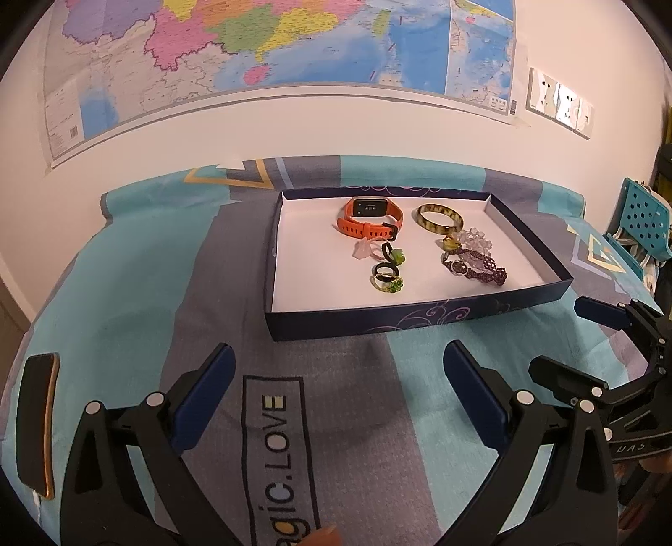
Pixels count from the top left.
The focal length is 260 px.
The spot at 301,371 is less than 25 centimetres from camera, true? yes
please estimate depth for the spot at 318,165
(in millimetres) 351
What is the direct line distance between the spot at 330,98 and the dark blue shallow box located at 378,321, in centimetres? 31.0
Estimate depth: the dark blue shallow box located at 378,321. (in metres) 0.173
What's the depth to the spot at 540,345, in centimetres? 16.8
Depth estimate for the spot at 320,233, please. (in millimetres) 275
